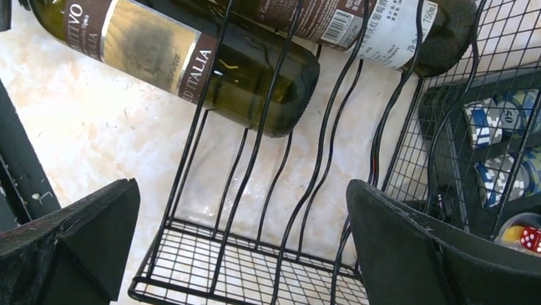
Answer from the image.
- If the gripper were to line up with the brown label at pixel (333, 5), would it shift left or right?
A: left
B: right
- B
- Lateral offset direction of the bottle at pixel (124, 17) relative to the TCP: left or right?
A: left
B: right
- A
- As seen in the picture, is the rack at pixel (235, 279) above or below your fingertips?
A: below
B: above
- A
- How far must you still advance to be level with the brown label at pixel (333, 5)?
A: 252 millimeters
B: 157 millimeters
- B
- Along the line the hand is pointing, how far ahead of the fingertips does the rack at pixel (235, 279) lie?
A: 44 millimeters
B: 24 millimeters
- A
